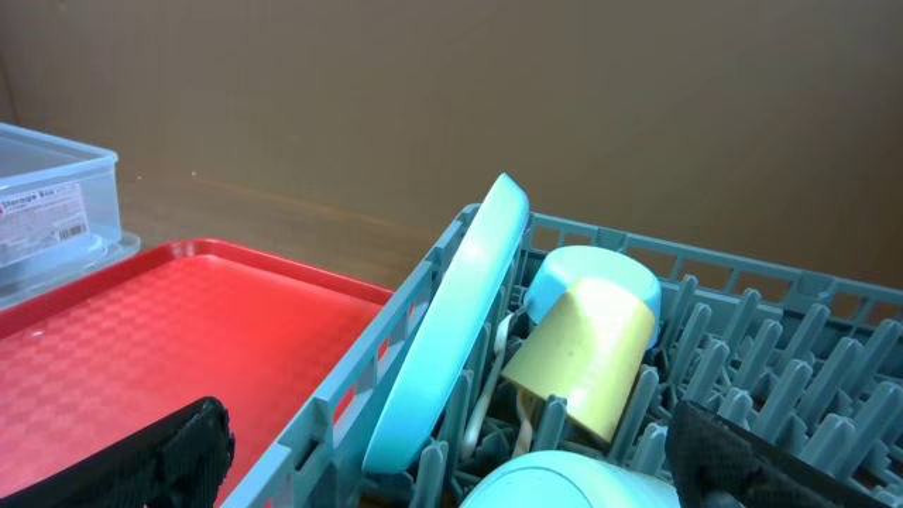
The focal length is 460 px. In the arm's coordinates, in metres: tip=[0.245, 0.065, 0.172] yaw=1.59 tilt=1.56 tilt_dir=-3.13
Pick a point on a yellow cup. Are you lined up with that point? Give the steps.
Yellow cup: pixel (574, 361)
Going straight down, the gripper lands: below the image
Offset right in the image ≈ 0.084 m
Offset up in the image ≈ 0.137 m
Image right, in the arm's axes = (cos(yaw), sin(yaw)) = (cos(1.59), sin(1.59)) = (-0.019, 1.000)
Image up, in the arm's axes = (-sin(yaw), cos(yaw)) = (-1.000, -0.019)
Move = offset right · image right + offset up · image up = 0.084 · (-0.019, 1.000) + 0.137 · (-1.000, -0.019) = (-0.139, 0.081) m
Goal = tip + move = (0.245, 0.065) + (-0.139, 0.081) = (0.106, 0.146) m
Length of the move = √((-0.139)² + 0.081²) = 0.161 m
Lined up (within 0.02 m)? 0.161 ≥ 0.02, so no
